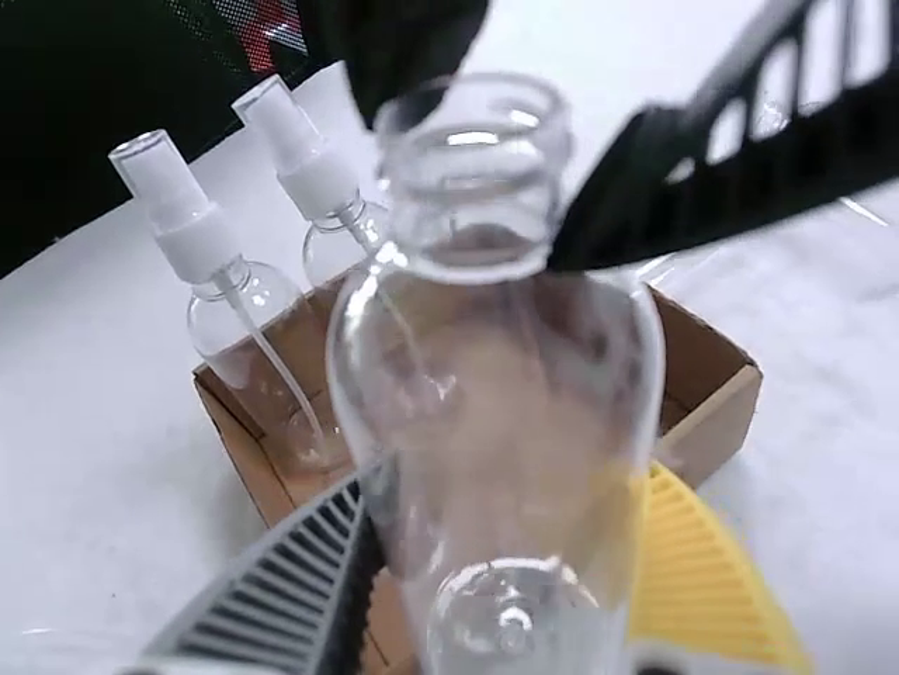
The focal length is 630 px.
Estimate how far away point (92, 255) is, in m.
0.458
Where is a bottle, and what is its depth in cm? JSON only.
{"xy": [247, 310], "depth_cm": 22.0}
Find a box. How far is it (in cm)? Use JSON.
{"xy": [694, 390], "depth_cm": 25.1}
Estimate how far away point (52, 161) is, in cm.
53.3
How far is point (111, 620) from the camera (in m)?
0.264
